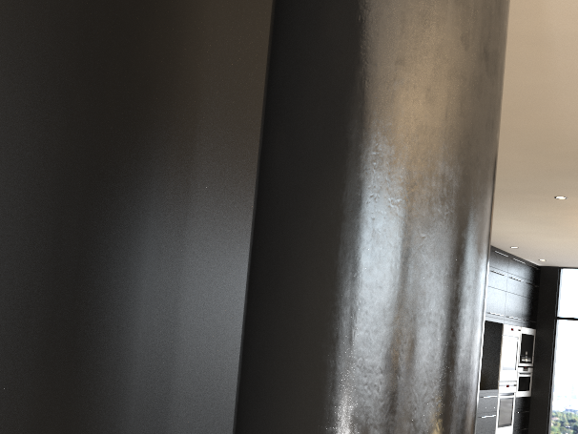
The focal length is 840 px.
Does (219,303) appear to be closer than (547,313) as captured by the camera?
Yes

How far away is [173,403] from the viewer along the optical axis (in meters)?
1.92

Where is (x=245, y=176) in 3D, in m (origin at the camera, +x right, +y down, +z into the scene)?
(-0.12, -0.11, 2.47)

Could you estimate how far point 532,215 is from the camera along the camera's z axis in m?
7.38

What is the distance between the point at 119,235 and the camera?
1.57m

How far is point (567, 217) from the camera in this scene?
24.1ft

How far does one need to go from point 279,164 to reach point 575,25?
1825 mm

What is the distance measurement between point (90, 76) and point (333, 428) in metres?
0.79

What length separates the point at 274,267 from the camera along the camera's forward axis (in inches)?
69.8

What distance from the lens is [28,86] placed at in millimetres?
1225

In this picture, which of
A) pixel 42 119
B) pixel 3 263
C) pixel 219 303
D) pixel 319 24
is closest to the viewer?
pixel 3 263

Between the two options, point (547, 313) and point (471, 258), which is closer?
point (471, 258)

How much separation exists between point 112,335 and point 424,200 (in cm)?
66

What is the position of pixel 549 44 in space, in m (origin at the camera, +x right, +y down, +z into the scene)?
(1.04, -0.69, 3.36)

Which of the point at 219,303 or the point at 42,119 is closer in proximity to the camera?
the point at 42,119

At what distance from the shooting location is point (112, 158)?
1520 mm

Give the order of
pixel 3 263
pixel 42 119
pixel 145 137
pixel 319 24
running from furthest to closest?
pixel 319 24 → pixel 145 137 → pixel 42 119 → pixel 3 263

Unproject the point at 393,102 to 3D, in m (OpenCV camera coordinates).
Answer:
(0.21, -0.23, 1.72)

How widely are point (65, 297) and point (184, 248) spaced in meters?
0.60

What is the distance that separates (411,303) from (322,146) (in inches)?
14.5

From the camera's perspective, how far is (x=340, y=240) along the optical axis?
5.55ft

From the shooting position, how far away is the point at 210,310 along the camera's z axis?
2180 millimetres

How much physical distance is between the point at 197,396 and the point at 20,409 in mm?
908
